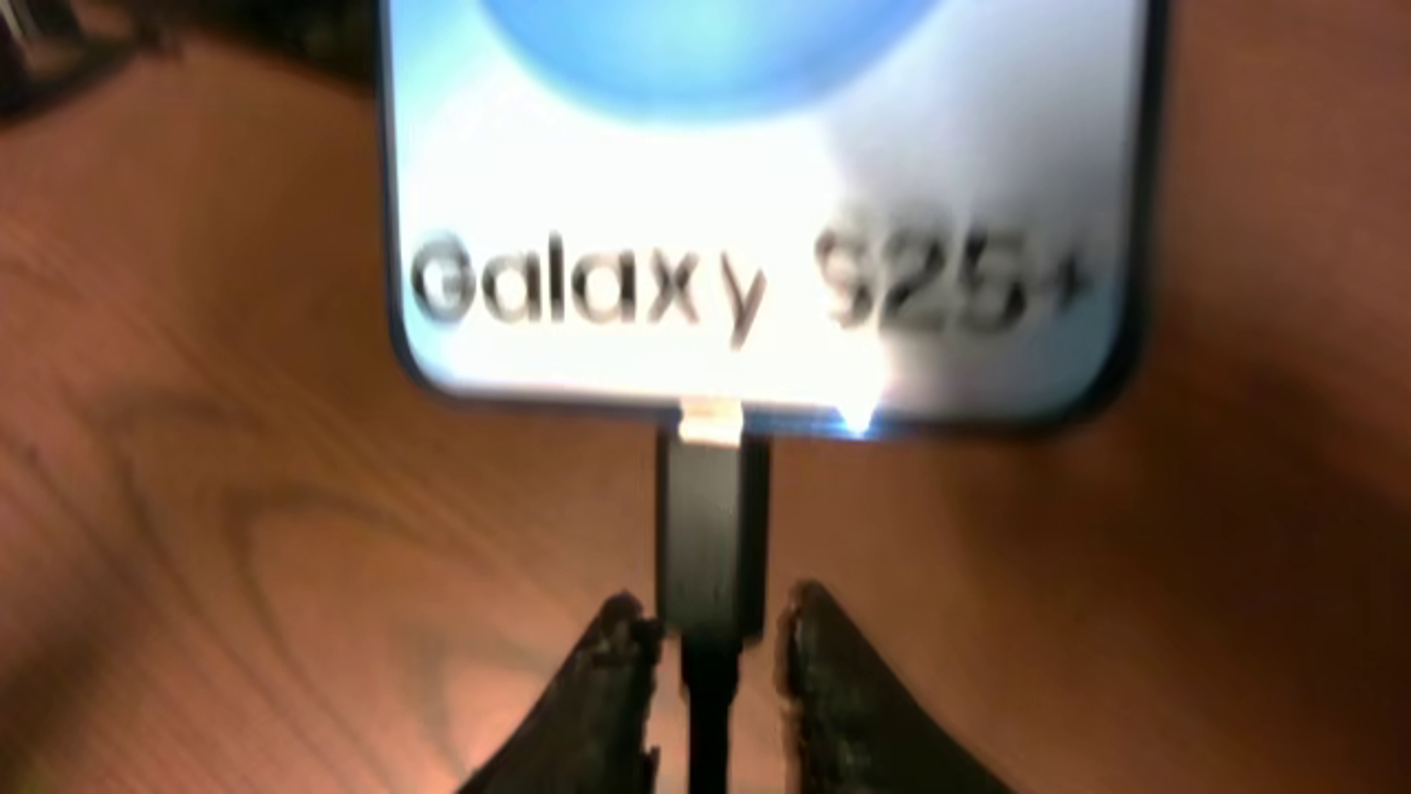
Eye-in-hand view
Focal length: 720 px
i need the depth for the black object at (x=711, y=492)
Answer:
8.8 cm
